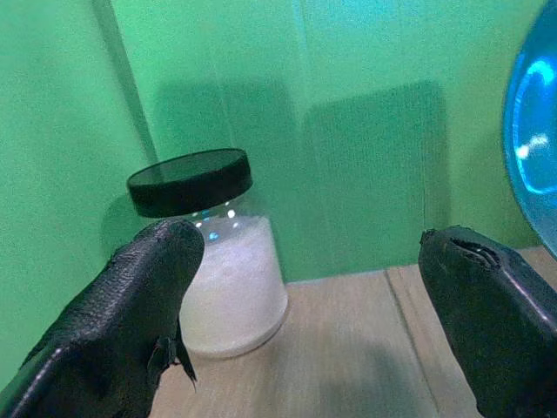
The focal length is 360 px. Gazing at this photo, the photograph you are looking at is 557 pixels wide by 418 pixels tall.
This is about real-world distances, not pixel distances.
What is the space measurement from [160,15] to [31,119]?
0.138 m

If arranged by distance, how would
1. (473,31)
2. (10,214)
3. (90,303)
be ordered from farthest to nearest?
(473,31)
(10,214)
(90,303)

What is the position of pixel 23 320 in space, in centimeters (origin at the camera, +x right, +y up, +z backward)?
(-15.1, -6.6, -20.8)

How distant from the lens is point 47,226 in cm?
23.1

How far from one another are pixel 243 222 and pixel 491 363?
21.7cm

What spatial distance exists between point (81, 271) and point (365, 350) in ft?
0.707

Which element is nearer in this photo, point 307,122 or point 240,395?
point 240,395

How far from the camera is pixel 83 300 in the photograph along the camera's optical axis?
6.3cm

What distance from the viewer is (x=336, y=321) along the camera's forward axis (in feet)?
1.004

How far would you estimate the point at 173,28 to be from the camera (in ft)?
0.987

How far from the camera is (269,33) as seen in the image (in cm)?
29.5

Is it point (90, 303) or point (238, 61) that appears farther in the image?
point (238, 61)

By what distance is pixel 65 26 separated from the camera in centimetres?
26.9

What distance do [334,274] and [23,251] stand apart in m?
0.269

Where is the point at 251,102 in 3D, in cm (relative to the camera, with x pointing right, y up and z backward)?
(-2.6, 9.5, -31.8)

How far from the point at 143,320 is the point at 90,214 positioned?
0.754 ft

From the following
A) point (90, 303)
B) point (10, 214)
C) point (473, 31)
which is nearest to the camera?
point (90, 303)

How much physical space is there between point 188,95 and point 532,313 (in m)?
0.314

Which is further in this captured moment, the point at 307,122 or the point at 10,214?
the point at 307,122

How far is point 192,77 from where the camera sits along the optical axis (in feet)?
1.032

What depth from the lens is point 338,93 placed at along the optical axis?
1.012 ft

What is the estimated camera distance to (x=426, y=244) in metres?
0.097

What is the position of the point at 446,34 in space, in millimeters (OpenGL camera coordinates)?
(133, 140, -284)
